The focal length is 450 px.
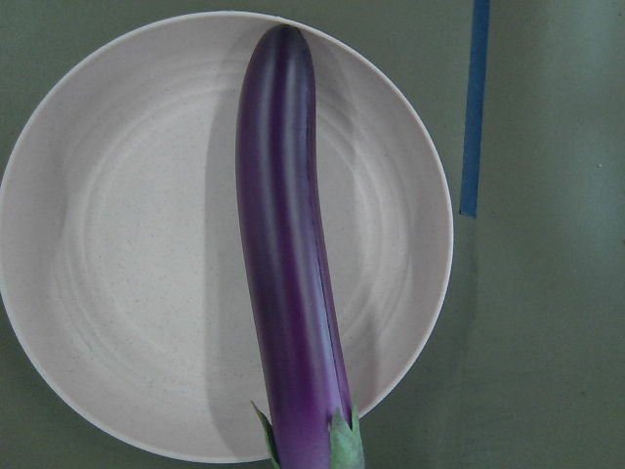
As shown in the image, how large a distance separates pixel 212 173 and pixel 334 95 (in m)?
0.083

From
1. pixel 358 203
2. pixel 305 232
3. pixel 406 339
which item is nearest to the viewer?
pixel 305 232

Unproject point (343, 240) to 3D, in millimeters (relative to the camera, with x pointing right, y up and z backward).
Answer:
(17, -2, -261)

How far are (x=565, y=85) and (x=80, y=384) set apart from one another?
328mm

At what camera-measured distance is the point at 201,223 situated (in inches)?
10.09

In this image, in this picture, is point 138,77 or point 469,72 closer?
point 138,77

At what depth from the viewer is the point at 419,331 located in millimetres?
237

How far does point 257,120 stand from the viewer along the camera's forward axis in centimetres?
21.4

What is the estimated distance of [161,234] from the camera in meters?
0.254

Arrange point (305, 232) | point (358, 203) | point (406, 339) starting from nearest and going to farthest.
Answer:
point (305, 232), point (406, 339), point (358, 203)

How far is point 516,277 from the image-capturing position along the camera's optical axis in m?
0.271

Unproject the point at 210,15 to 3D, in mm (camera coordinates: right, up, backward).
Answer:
(-54, 117, -239)

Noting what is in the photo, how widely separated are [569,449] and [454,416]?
0.236 feet

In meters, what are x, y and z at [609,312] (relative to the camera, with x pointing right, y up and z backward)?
(0.179, -0.045, -0.274)

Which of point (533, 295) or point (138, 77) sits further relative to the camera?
point (533, 295)

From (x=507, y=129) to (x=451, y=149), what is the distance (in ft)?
0.125

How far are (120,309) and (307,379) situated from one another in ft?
0.387

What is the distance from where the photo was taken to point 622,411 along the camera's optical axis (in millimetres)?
268

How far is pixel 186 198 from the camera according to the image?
25.7 cm

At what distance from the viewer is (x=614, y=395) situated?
26.9 cm

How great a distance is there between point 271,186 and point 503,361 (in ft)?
0.562

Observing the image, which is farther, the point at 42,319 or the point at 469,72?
the point at 469,72

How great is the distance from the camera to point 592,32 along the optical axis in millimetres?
290
